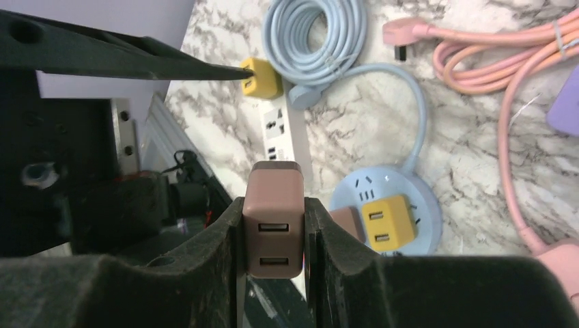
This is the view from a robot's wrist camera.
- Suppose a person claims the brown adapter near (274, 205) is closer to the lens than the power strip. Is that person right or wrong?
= right
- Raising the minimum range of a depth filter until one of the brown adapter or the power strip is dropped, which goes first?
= the brown adapter
